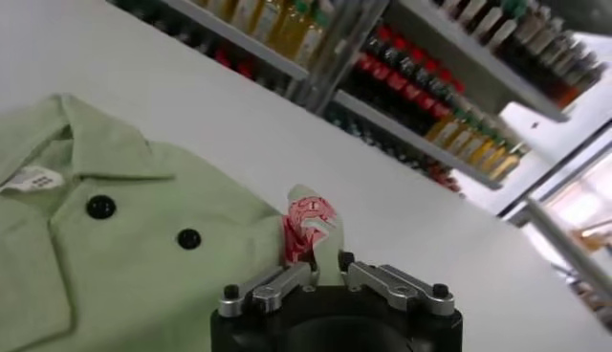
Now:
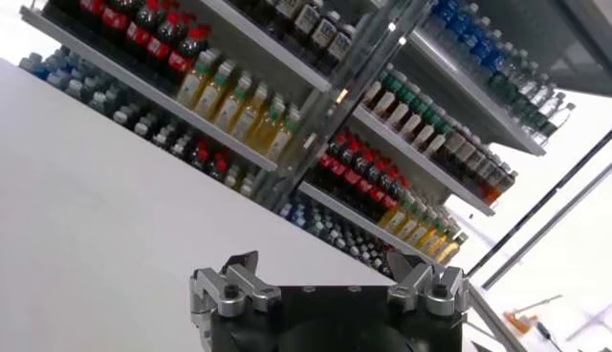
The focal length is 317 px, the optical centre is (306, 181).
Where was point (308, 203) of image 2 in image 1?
[345, 117]
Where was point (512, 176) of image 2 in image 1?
[597, 71]
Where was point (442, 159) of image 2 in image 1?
[509, 53]
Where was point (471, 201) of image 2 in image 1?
[539, 106]
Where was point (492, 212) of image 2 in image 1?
[566, 118]
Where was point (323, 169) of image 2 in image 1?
[362, 74]
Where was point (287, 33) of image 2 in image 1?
out of view
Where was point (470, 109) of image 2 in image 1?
out of view
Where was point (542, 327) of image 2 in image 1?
[610, 248]
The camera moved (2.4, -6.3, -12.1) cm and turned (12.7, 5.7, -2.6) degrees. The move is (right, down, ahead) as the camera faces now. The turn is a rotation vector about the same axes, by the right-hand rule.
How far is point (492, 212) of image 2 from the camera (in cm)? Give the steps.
Match in image 1: (566, 118)
Lens distortion: small
Without the rotation = (566, 118) rotated by (-12.7, -5.7, 2.6) degrees = (515, 201)
Shift in x = 515 - 492 = 23 px
Pixels from centre = 515 - 306 = 209 px
Depth = (focal length × move right - pixels from centre × move ahead) / shift = (317 × 2.4 - 209 × (-12.1)) / 23 = (760.8 - (-2528.9)) / 23 = 3289.7 / 23 = 143.0 cm
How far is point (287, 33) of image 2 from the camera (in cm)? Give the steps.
Match in image 1: out of view, so can't triangulate
Depth ≈ 108.4 cm
